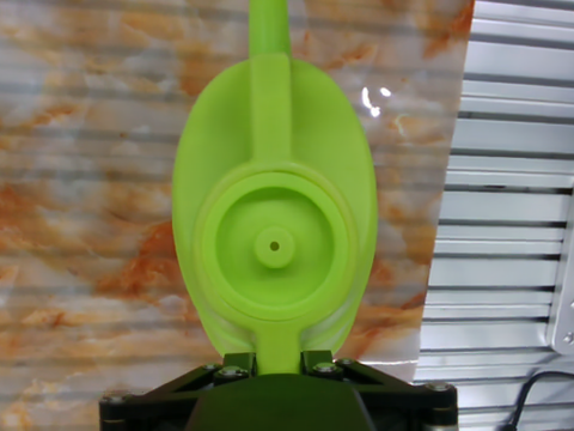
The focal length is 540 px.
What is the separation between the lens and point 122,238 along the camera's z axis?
0.555 meters

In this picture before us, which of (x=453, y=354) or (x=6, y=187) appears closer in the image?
(x=6, y=187)

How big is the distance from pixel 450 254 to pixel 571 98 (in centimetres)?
21.8

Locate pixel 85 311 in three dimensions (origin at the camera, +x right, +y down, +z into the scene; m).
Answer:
(-0.211, 0.101, 0.565)

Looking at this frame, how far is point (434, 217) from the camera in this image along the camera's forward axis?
61.4 cm

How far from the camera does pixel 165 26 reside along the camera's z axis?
51.7 centimetres

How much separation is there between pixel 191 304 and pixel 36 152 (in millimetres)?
219

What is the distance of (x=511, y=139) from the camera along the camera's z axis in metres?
0.610

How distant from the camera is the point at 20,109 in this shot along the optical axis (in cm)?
51.1

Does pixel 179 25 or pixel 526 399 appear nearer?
pixel 179 25

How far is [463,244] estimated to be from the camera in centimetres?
62.9

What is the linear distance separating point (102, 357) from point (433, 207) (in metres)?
0.399

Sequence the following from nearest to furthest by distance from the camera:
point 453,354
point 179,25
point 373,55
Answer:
1. point 179,25
2. point 373,55
3. point 453,354

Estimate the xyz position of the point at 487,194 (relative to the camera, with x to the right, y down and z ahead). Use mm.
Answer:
(228, -24, 621)

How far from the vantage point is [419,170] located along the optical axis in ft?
1.961

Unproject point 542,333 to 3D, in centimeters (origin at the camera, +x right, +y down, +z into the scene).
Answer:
(31.8, 14.7, 67.8)

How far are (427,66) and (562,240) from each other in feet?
0.893

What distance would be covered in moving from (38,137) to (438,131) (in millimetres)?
409

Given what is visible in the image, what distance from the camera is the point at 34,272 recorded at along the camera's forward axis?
547mm

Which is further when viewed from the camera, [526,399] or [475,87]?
[526,399]

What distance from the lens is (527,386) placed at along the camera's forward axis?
0.689m

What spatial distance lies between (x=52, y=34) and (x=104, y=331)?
300 mm

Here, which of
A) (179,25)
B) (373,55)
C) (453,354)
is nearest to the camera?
(179,25)
